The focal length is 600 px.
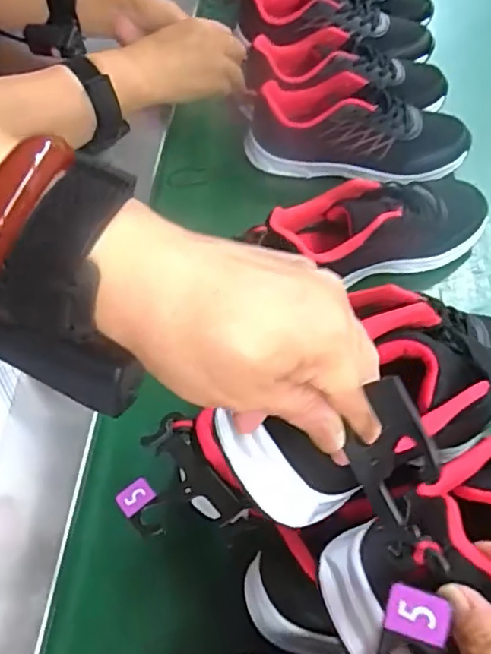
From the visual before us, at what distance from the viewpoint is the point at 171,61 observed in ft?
1.832

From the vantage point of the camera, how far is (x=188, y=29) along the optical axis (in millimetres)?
578

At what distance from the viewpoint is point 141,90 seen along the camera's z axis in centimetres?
55.0

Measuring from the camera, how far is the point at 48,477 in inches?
21.23

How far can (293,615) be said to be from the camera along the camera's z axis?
1.262 ft

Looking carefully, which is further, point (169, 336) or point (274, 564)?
point (274, 564)

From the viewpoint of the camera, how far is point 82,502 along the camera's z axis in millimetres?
463

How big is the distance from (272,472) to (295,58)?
0.579 metres

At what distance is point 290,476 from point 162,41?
44.8 centimetres

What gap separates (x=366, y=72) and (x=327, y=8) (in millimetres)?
136

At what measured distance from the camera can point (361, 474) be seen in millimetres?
244

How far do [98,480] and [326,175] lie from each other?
41.9cm

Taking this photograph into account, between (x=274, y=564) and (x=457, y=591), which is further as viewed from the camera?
(x=274, y=564)

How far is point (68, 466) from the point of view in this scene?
1.874 ft

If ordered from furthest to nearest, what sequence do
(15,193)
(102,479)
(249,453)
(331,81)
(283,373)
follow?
(331,81) → (102,479) → (249,453) → (283,373) → (15,193)

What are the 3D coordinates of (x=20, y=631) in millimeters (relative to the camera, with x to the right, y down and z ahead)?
(-181, 246, 491)

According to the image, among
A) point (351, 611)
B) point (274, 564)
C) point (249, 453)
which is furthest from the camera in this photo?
point (274, 564)

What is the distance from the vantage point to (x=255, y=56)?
0.739 meters

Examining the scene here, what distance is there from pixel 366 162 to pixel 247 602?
0.474 metres

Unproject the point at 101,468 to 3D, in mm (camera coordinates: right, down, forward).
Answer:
(-113, 111, 473)

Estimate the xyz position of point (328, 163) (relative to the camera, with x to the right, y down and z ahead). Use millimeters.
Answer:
(95, -186, 675)

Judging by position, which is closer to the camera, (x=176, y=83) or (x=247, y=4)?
(x=176, y=83)

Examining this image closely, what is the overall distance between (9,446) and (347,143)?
0.459 meters
